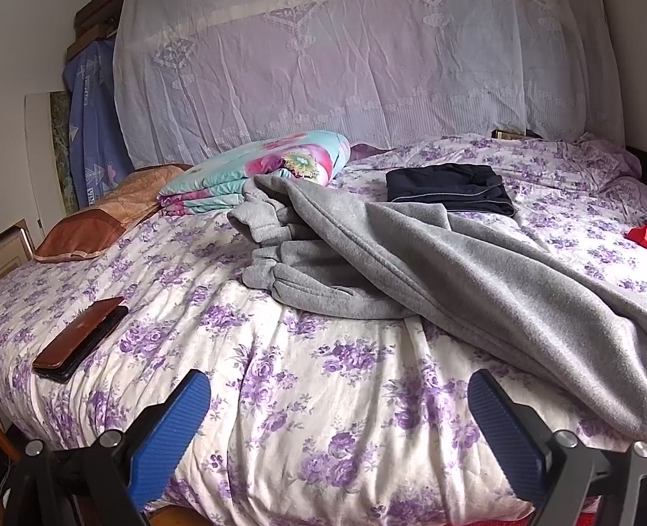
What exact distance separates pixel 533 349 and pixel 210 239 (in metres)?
0.52

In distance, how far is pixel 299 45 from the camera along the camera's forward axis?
33.36 inches

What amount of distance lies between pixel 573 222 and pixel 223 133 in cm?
109.4

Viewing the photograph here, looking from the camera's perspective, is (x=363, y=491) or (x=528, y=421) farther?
(x=363, y=491)

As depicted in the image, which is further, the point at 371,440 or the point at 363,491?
the point at 371,440

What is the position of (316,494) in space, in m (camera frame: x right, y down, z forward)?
(-0.007, 0.154, 0.169)

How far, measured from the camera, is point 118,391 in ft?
0.75

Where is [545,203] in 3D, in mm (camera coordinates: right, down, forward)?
(498, -145, 575)

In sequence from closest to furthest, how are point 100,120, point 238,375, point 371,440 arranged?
point 371,440
point 238,375
point 100,120

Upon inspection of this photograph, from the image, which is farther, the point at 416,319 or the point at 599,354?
the point at 416,319

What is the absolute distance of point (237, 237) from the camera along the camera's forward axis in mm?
544

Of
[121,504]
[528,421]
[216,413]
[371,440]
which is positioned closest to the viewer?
[121,504]

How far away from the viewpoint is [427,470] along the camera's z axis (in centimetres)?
16.1

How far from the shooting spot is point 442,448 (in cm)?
16.8

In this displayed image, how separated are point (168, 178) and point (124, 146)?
1.588 ft

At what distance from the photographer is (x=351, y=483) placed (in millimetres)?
167

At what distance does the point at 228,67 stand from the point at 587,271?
1.13m

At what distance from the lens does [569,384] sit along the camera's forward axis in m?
0.16

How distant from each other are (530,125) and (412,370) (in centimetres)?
94.0

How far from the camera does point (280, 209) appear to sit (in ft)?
1.30

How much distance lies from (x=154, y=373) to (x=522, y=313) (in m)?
0.32

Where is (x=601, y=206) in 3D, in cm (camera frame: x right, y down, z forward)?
(67.6, -15.7, 53.6)

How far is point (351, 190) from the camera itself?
2.427 feet
